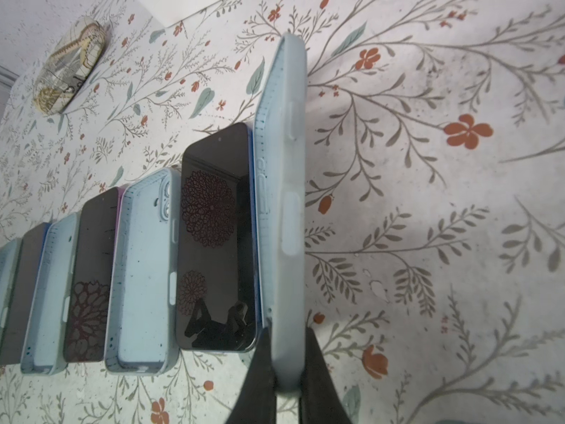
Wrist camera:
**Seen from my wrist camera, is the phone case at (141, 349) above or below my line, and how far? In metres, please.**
0.088 m down

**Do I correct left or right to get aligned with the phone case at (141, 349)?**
Left

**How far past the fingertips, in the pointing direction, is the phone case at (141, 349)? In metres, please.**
0.056 m

